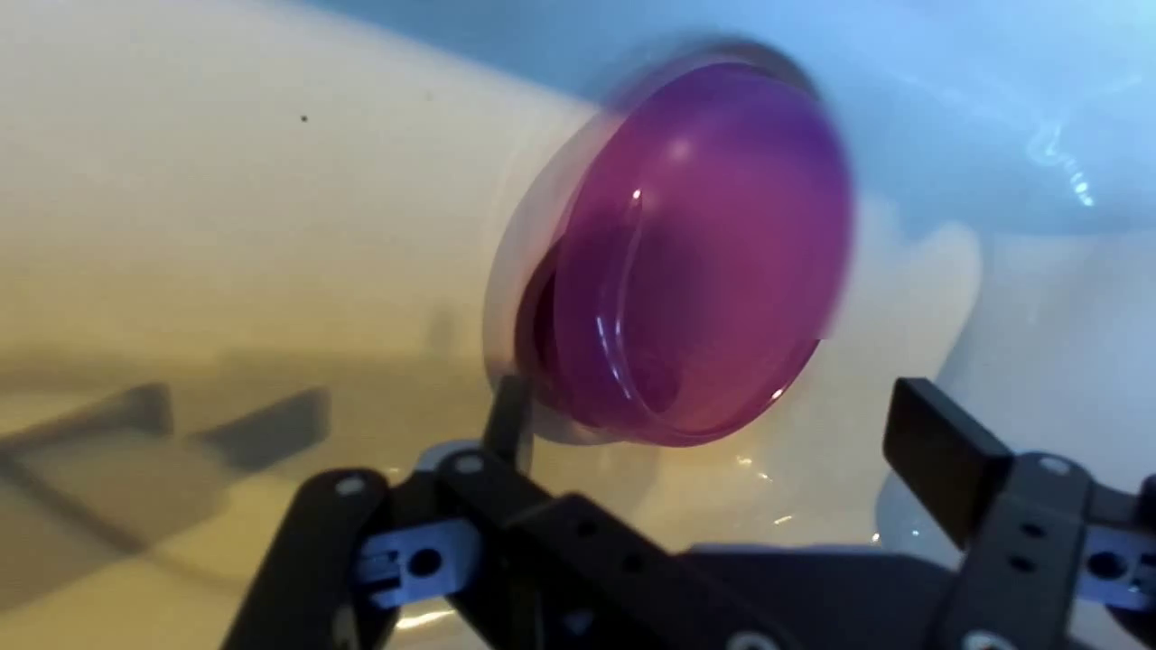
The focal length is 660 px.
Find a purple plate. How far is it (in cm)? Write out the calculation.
Pixel: (722, 234)
Opposite edges: (615, 433), (787, 84)
Size in pixels = √((787 - 615)² + (433 - 84)²) = 389 px
True size ≈ 17.3 cm
Distance = focal length × true size / size in pixels = 660 × 17.3 / 389 = 29.4 cm
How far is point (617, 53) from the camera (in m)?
0.26
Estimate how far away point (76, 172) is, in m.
0.19
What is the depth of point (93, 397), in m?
0.22
